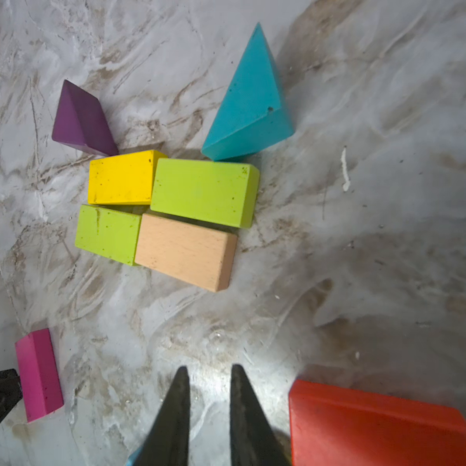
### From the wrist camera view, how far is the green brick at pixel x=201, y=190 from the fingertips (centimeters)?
8.4 centimeters

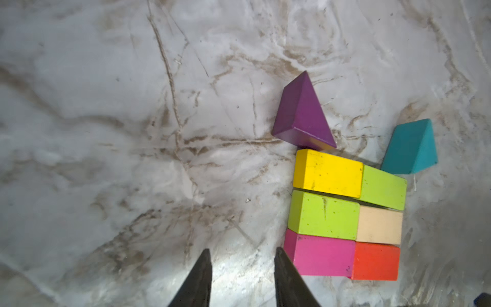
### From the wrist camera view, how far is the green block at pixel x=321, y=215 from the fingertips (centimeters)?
7.5 centimeters

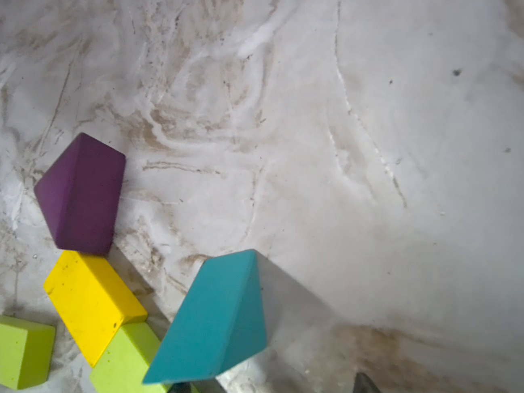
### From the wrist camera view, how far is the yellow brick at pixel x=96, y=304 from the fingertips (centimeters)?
9.8 centimeters

